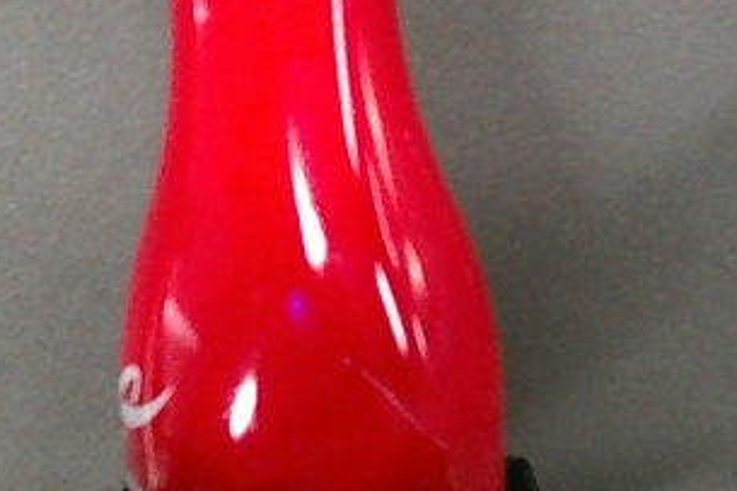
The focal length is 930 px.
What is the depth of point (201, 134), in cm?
10.3
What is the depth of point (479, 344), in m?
0.112
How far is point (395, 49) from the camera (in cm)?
10.8
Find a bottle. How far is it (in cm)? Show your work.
Pixel: (300, 257)
Endpoints: (140, 254), (473, 246)
Span in pixels = √((473 − 140)² + (254 − 246)²) = 333 px
True span ≈ 3.9 cm
Depth = focal length × true span / span in pixels = 930 × 3.9 / 333 = 10.9 cm
